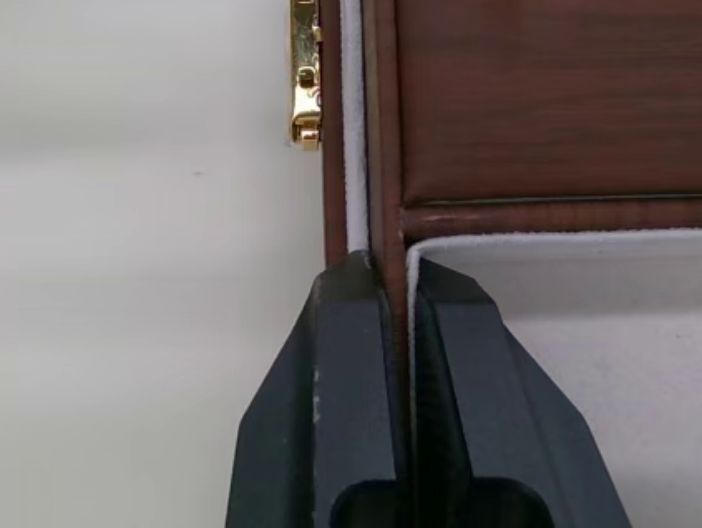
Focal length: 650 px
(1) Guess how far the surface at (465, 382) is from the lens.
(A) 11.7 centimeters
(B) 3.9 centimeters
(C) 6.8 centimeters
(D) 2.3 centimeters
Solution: C
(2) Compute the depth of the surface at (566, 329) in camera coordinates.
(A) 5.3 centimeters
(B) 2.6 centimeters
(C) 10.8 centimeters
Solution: C
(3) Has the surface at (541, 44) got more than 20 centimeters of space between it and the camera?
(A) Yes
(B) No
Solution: B
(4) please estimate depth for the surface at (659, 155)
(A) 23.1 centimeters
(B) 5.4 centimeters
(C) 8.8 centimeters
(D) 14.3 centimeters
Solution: C
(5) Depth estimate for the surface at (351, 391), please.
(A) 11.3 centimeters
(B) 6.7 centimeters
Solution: B
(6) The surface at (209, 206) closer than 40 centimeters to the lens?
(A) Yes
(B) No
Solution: A
